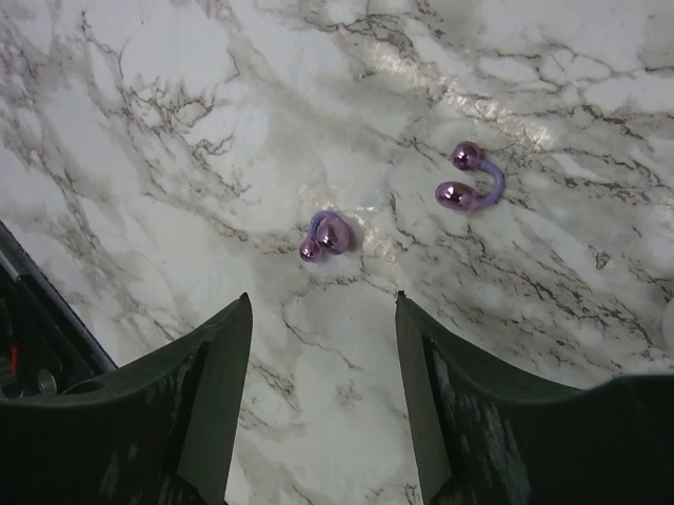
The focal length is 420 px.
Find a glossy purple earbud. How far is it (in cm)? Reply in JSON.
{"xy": [329, 236], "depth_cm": 20.5}
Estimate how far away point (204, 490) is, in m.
0.10
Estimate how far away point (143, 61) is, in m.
0.27
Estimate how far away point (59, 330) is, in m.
0.37
